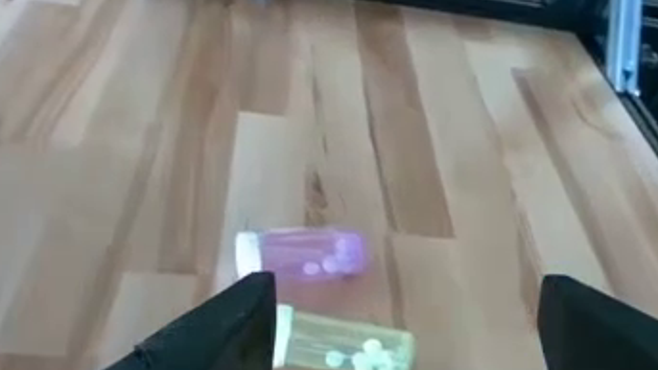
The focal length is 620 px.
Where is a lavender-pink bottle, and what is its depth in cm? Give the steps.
Pixel: (309, 255)
Endpoints: (236, 254), (365, 254)
Span in pixels = 365 - 236 = 129 px
Physical span ~ 6.5 cm
Depth = focal length * physical span / span in pixels = 620 * 6.5 / 129 = 31.2 cm
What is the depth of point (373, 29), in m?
0.531
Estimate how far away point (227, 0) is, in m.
0.522
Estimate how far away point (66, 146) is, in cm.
35.3
